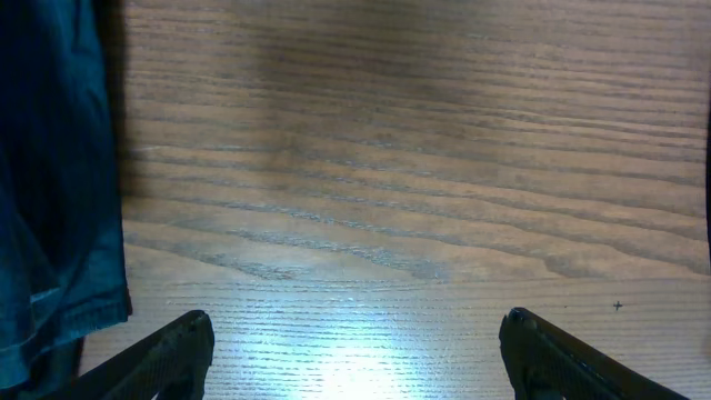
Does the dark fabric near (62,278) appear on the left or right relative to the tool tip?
left
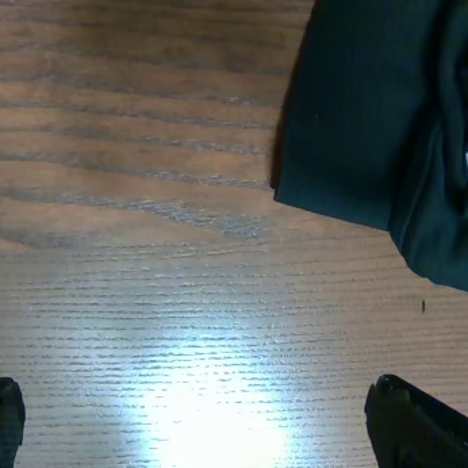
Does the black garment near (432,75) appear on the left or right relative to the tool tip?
right
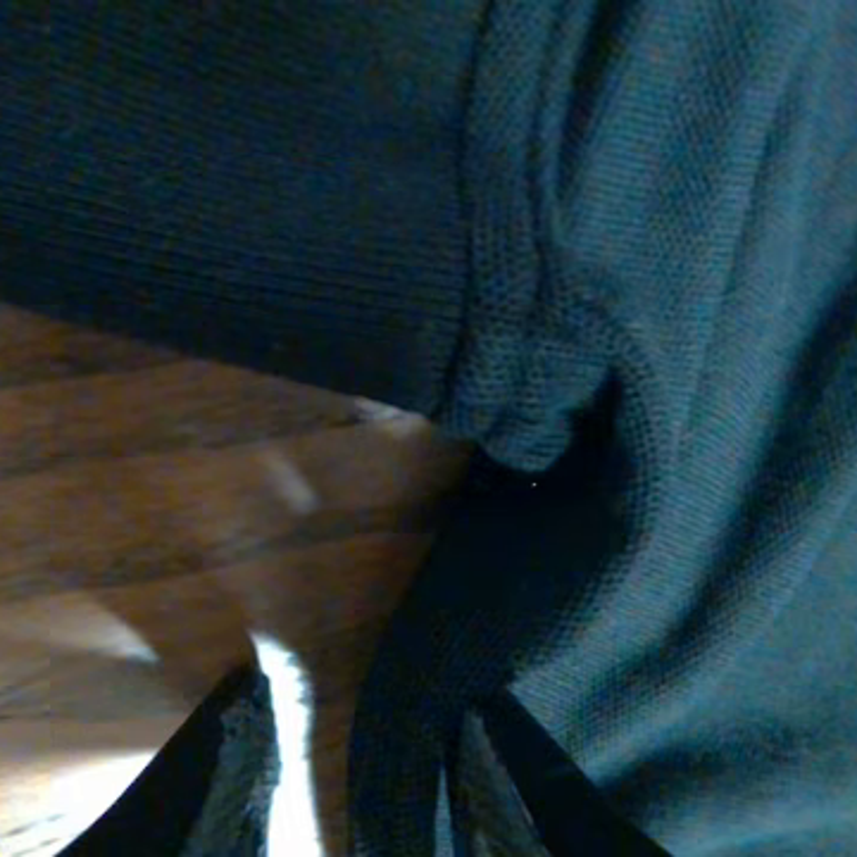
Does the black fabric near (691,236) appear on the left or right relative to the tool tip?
right
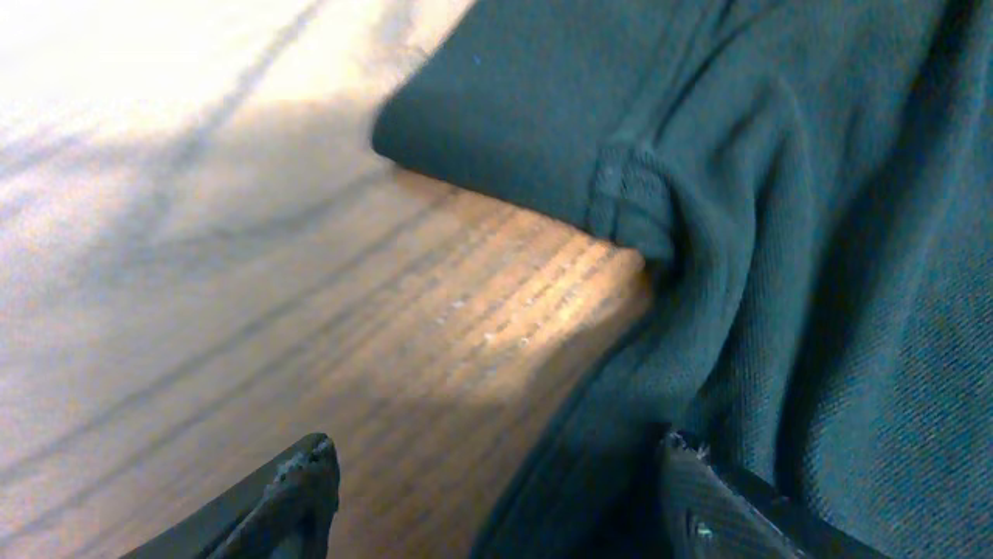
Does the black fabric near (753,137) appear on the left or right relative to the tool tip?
right
